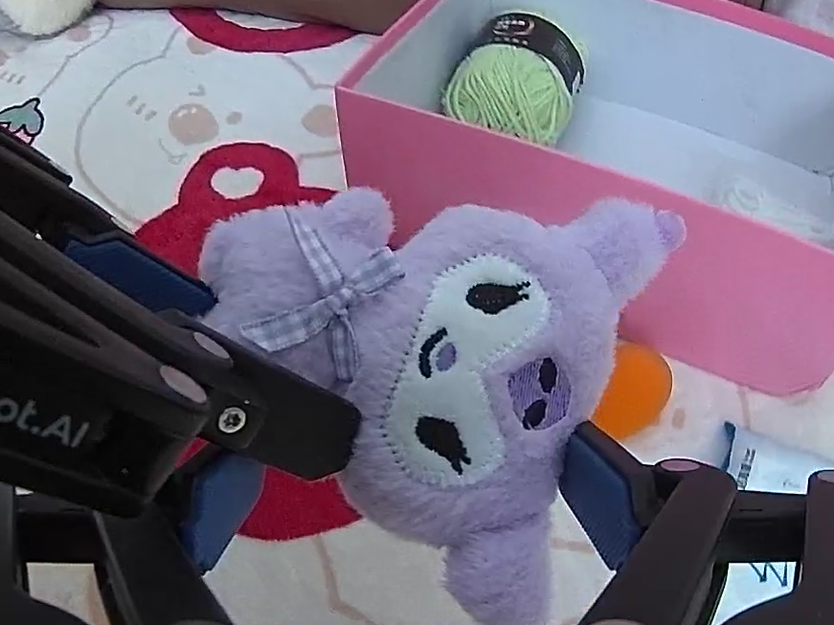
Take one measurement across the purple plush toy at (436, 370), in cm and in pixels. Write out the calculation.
Physical size ≈ 7.9 cm
Edges: (220, 292), (582, 423)
Size in the image = sqrt((582 - 220)^2 + (423 - 292)^2) = 385 px
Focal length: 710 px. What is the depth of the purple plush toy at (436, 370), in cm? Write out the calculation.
Distance from the camera = focal length * physical size / size in the image = 710 * 7.9 / 385 = 14.6 cm
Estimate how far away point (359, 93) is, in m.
0.342
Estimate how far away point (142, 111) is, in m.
0.518
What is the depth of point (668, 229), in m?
0.161
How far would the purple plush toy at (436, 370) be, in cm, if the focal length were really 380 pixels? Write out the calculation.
Distance from the camera = focal length * physical size / size in the image = 380 * 7.9 / 385 = 7.8 cm
